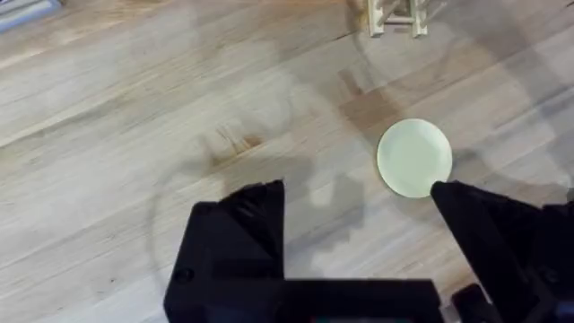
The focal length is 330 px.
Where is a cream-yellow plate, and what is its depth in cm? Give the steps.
Position in the image: (413, 149)
Edge pixels: (385, 181), (442, 133)
Span in pixels = sqrt((442 - 385)^2 + (181 - 133)^2) = 75 px
True span ≈ 11.4 cm
Depth = focal length * true span / span in pixels = 330 * 11.4 / 75 = 50.2 cm
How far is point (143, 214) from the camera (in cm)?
42.6
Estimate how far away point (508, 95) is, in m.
0.508
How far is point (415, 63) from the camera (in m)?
0.492
